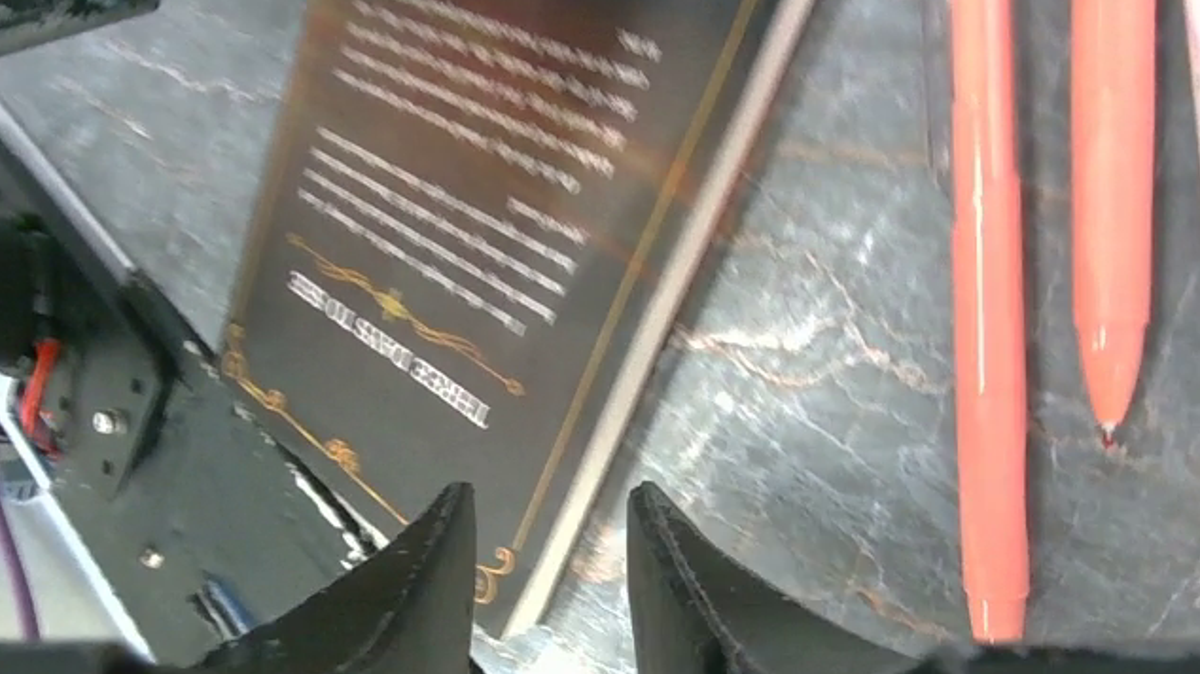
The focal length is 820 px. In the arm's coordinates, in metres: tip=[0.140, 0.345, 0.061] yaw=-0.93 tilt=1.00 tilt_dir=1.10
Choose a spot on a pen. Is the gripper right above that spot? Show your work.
Pen: at (990, 328)
Where the gripper would land: (673, 473)
Error right in the picture ≈ 0.067 m
Error up in the picture ≈ 0.031 m
Picture right, in the arm's axes = (cos(yaw), sin(yaw)) = (cos(-0.93), sin(-0.93)) = (0.598, -0.802)
Picture up, in the arm's axes = (-sin(yaw), cos(yaw)) = (0.802, 0.598)
Move = error right × picture right + error up × picture up = 0.067 × (0.598, -0.802) + 0.031 × (0.802, 0.598) = (0.065, -0.035) m
Goal = tip + move = (0.140, 0.345) + (0.065, -0.035) = (0.205, 0.310) m
Length of the move = √(0.065² + (-0.035)²) = 0.074 m
Lined up (within 0.02 m)? 0.074 ≥ 0.02, so no
